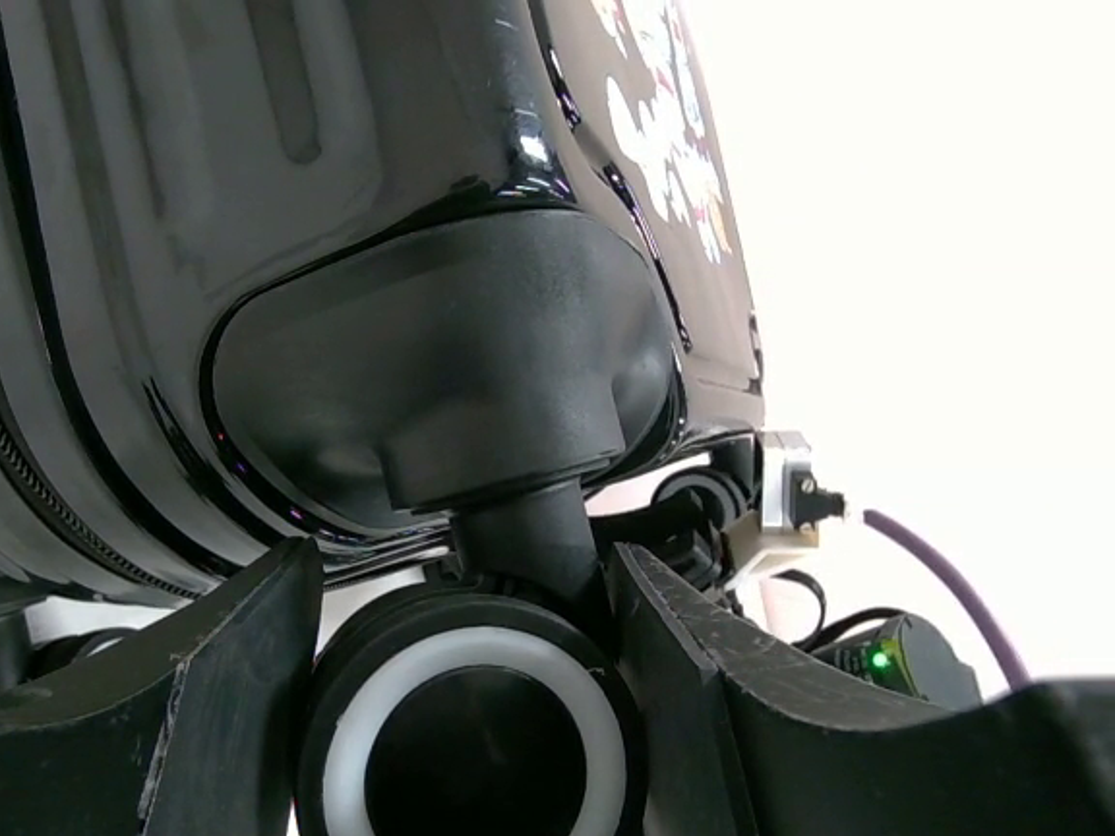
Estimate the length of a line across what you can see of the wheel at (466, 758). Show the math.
Actual size ≈ 5.1 cm
Edges: (299, 758), (643, 758)
Size in the image = 643 - 299 = 344 px
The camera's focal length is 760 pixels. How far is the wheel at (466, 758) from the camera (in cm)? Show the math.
Distance from the camera = focal length * actual size / size in the image = 760 * 5.1 / 344 = 11.3 cm
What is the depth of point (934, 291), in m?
0.678
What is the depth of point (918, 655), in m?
0.331
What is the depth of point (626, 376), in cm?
14.9
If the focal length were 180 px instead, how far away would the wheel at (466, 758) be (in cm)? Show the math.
Distance from the camera = focal length * actual size / size in the image = 180 * 5.1 / 344 = 2.7 cm
